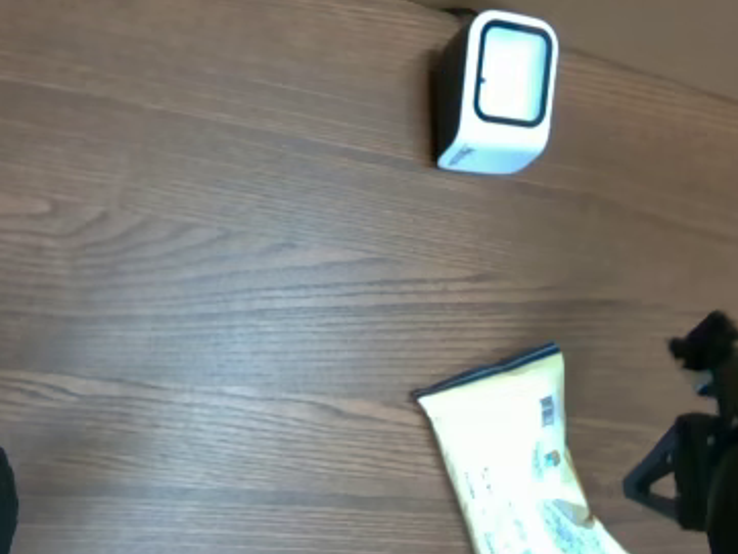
(1) How far from the camera would you say pixel <99, 189> is?
[A] 1053 millimeters
[B] 489 millimeters
[C] 2266 millimeters
[D] 4878 millimeters
Solution: [B]
(2) Estimate depth: pixel <29, 552>.
[A] 434 millimeters
[B] 305 millimeters
Solution: [A]
(3) Could you work out the distance between pixel <121, 80> and pixel <377, 330>?
[A] 1230 millimeters
[B] 138 millimeters
[C] 593 millimeters
[D] 286 millimeters
Solution: [D]
(4) Distance of pixel <593, 303> from camera < 1000 millimeters?
[A] Yes
[B] No
Solution: [A]
(5) quick check: pixel <675, 37> or pixel <154, 164> closer to cam?
[A] pixel <675, 37>
[B] pixel <154, 164>
Solution: [B]
(6) Length of the straight line joining pixel <29, 552> and pixel <593, 303>?
[A] 513 millimeters
[B] 1679 millimeters
[C] 283 millimeters
[D] 928 millimeters
Solution: [A]
(7) Give me the range from the camera to pixel <377, 330>.
[A] 256 millimeters
[B] 557 millimeters
[C] 118 millimeters
Solution: [B]
